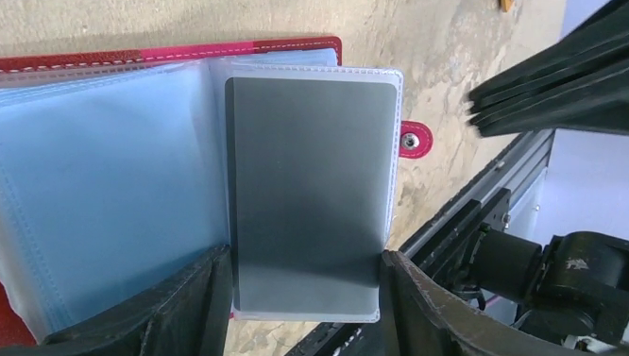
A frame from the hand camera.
farther from lens, the point at (318, 21) or the point at (152, 93): point at (318, 21)
which farther the grey card at (309, 198) or the light blue card at (102, 198): grey card
the point at (512, 343) vs the point at (177, 95) closest: point at (512, 343)
camera range to the point at (453, 279) (cm): 37.5
estimated 3D distance, the grey card at (309, 198) to the light blue card at (102, 198) (cm): 6.2
the point at (90, 149) observed depth (cm): 11.2
